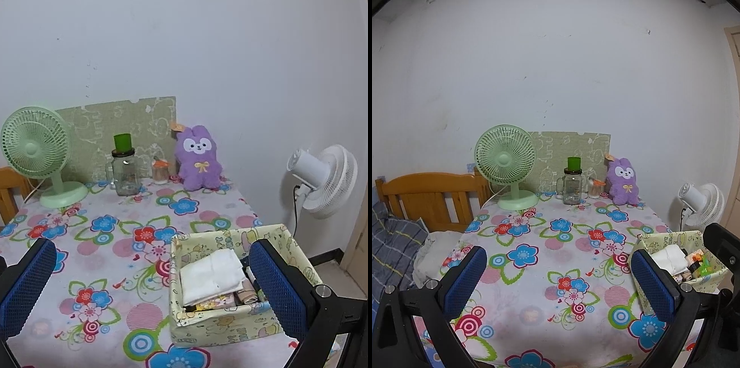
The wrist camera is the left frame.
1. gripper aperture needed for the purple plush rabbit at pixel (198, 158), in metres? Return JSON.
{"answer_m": 0.119}
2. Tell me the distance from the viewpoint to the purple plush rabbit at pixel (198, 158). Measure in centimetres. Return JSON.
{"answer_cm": 71.6}
